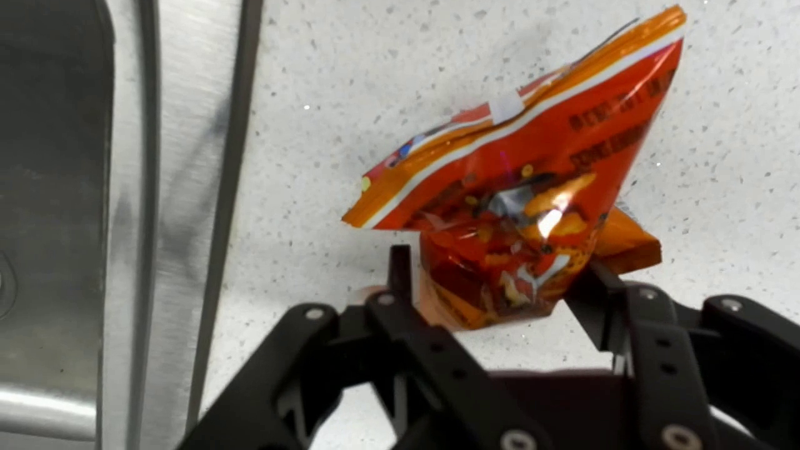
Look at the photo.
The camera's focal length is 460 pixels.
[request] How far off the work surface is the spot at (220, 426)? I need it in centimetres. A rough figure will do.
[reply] ~12 cm
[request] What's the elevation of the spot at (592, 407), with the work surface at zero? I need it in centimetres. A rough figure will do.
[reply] ~12 cm
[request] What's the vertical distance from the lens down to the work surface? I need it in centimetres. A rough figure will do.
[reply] ~18 cm
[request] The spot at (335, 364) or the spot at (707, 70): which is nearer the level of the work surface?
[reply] the spot at (707, 70)
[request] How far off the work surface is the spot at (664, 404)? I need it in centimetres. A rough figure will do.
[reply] ~13 cm
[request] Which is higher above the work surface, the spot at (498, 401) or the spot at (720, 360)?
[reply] the spot at (498, 401)
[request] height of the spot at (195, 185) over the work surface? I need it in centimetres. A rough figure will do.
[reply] ~0 cm
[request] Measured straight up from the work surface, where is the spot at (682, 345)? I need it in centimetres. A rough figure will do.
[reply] ~11 cm
